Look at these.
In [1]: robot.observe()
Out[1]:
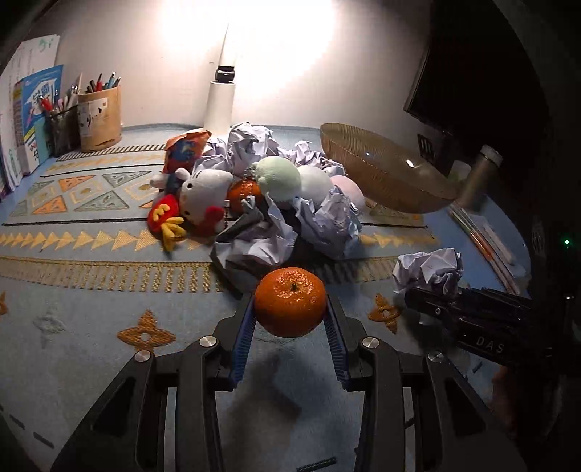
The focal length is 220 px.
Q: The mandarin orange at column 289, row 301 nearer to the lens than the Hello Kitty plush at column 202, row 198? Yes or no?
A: Yes.
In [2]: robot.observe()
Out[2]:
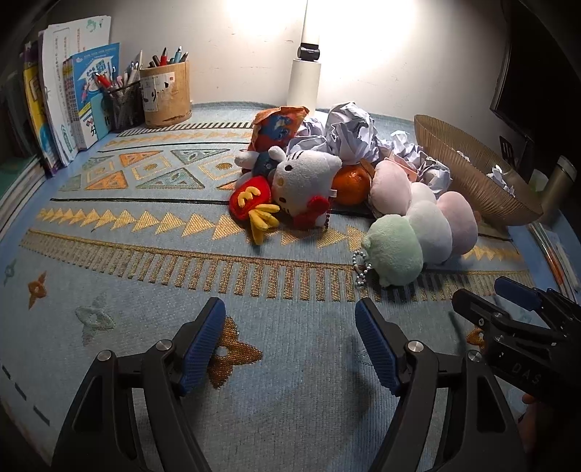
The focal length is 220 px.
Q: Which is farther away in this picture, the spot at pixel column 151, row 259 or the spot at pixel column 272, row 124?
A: The spot at pixel column 272, row 124.
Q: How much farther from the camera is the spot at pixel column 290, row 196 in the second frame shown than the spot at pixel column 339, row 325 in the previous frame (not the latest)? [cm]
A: 7.6 cm.
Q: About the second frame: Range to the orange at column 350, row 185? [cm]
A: Approx. 18.1 cm.
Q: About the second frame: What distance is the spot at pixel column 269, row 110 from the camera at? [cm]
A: Approx. 16.1 cm.
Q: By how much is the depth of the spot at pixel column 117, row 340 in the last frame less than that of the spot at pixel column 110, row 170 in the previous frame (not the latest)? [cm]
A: 14.4 cm.
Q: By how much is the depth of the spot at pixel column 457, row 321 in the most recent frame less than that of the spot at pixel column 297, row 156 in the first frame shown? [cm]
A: 17.1 cm.
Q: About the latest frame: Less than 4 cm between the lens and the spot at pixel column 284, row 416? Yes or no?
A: No.
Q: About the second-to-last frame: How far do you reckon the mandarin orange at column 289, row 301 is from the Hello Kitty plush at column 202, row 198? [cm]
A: Approx. 12.7 cm.
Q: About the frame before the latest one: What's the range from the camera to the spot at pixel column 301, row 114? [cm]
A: Approx. 43.2 cm.
